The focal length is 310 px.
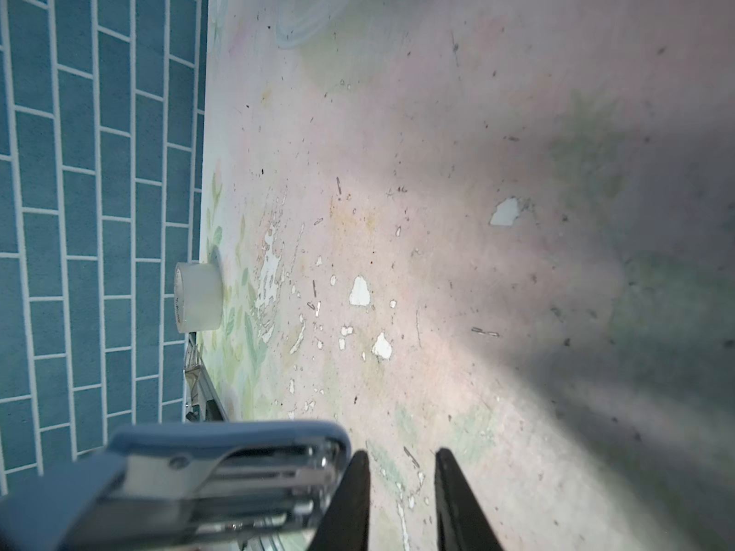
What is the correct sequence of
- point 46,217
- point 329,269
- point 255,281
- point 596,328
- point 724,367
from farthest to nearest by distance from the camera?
point 46,217 → point 255,281 → point 329,269 → point 596,328 → point 724,367

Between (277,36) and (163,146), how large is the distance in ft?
1.244

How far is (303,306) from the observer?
9.91 inches

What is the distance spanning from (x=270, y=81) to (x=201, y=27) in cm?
37.7

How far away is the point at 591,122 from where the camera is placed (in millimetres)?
93

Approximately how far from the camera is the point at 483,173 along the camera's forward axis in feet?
0.404

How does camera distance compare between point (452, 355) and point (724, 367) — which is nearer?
point (724, 367)

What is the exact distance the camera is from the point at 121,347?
23.75 inches

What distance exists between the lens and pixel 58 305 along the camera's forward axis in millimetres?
543

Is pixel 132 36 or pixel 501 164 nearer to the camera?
pixel 501 164

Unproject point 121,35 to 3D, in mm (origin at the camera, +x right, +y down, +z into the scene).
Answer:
(-358, -330, 512)

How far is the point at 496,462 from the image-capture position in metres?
0.116

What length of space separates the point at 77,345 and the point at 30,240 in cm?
16.8

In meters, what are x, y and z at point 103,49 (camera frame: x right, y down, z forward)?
(-0.378, -0.306, 0.506)

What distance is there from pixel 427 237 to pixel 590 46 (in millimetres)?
84

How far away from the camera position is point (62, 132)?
1.649 feet

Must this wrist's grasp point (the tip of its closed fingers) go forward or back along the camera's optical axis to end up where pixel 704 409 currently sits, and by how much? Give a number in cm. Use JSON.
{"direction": "back", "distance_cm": 2.2}

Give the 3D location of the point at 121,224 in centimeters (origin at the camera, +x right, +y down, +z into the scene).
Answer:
(-40.4, -7.8, 56.2)

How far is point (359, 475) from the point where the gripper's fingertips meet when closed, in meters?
0.016

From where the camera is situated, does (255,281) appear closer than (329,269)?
No

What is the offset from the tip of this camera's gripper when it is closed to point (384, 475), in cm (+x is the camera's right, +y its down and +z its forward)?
(0.2, 5.1, 7.9)

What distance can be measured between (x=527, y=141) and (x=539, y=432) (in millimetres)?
98

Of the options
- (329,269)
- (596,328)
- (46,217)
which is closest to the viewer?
(596,328)

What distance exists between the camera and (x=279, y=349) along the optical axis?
0.953ft

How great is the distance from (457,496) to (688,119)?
10.7 cm

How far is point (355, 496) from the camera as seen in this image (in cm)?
7.3

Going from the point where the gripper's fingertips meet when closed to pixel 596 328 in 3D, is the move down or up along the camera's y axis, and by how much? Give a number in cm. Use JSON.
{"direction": "up", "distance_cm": 3.9}
